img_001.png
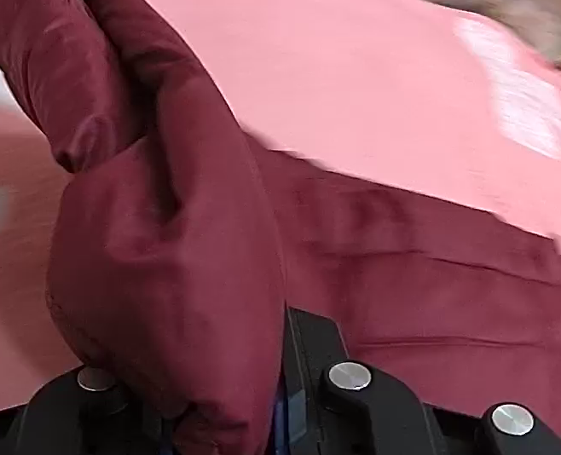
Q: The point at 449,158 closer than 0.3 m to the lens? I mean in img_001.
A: No
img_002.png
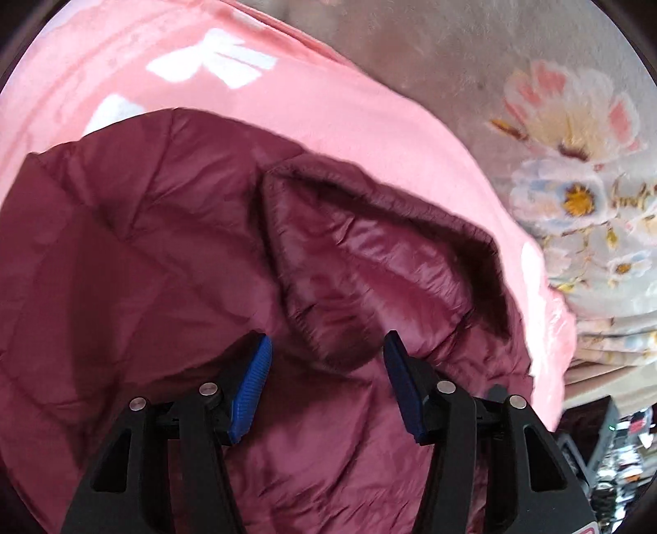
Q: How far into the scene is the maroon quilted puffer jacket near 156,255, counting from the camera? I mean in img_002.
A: 0.099 m
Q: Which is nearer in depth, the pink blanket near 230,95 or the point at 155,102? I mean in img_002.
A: The point at 155,102
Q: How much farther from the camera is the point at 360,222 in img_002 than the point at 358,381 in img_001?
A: 0.085 m
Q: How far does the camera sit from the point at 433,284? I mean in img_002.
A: 0.199 m
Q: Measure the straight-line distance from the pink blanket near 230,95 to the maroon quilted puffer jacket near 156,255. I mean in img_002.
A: 0.141 m
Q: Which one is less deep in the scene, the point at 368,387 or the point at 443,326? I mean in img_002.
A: The point at 368,387
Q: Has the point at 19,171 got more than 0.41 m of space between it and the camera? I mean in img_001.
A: No
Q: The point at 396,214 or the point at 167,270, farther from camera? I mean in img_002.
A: The point at 396,214
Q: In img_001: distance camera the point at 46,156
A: 0.329 m
